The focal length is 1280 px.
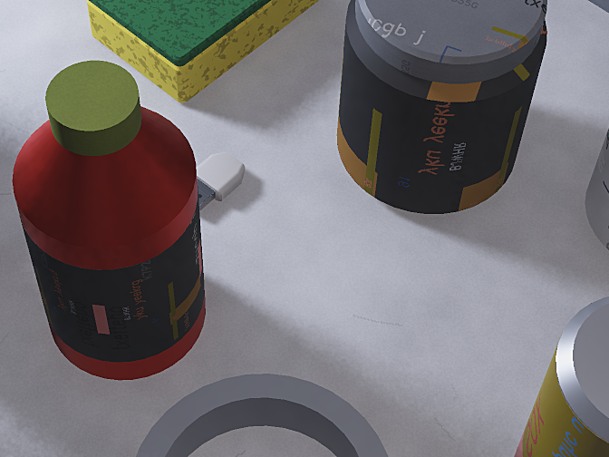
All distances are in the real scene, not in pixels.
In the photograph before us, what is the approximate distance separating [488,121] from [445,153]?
0.023m

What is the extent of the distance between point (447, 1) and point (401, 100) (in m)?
0.042

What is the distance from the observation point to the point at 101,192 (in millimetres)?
425

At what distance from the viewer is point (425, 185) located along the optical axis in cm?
53.6

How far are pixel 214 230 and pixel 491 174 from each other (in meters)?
0.121

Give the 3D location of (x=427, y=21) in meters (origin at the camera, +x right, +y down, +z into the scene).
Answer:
(0.047, -0.079, 0.488)

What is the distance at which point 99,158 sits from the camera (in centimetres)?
42.1

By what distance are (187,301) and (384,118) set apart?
4.24 inches

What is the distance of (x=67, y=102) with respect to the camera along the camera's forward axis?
16.30 inches

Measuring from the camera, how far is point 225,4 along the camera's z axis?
0.584 metres

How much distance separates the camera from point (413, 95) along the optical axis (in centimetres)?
49.3

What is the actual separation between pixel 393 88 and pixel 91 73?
12.8 centimetres

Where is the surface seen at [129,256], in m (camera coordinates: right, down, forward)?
(-0.060, 0.009, 0.439)

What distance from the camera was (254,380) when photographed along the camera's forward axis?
0.484m

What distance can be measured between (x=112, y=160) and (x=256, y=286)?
0.130 meters

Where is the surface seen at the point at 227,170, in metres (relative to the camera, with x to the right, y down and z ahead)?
(-0.034, -0.026, 0.560)

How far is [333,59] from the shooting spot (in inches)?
24.01

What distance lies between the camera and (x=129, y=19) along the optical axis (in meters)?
0.577
